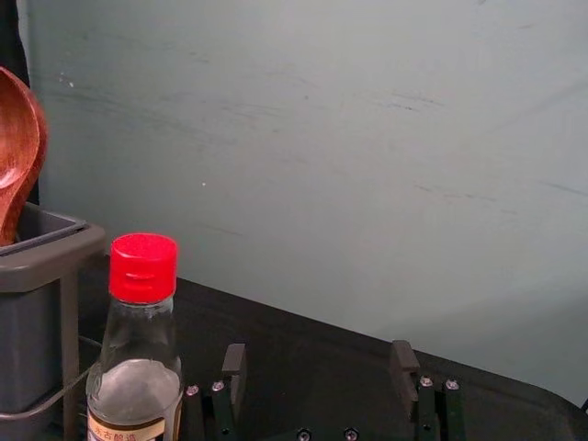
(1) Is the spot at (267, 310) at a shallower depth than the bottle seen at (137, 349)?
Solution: No
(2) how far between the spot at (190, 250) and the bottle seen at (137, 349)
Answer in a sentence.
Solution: It's about 65.4 cm.
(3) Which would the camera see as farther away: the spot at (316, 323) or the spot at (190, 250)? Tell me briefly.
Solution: The spot at (190, 250), I'd say.
